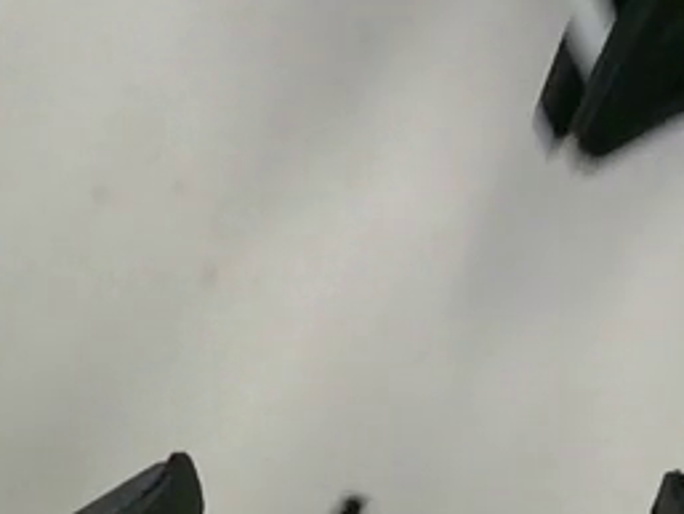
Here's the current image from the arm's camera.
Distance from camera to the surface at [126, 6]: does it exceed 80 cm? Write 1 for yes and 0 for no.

0

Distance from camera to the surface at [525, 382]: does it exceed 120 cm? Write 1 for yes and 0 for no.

0

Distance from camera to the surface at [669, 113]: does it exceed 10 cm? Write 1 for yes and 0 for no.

1

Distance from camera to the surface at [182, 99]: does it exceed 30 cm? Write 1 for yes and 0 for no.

1

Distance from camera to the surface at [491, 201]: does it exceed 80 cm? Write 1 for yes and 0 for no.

0

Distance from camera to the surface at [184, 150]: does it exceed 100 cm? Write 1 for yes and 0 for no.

0

